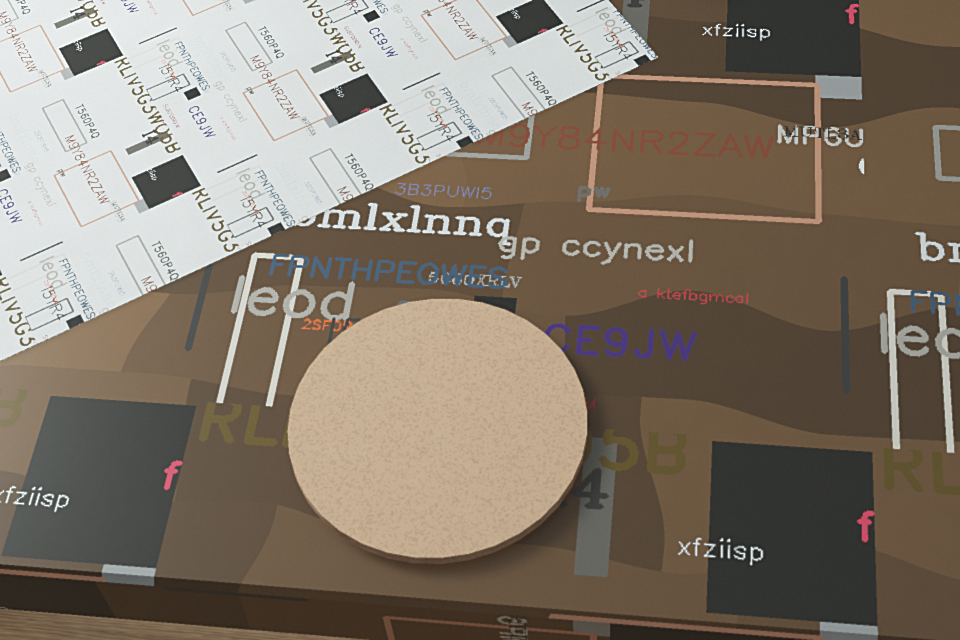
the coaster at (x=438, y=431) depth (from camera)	463 mm
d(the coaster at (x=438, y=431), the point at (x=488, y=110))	129 mm
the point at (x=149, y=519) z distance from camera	457 mm
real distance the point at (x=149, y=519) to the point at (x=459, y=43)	204 mm
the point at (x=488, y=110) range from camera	538 mm
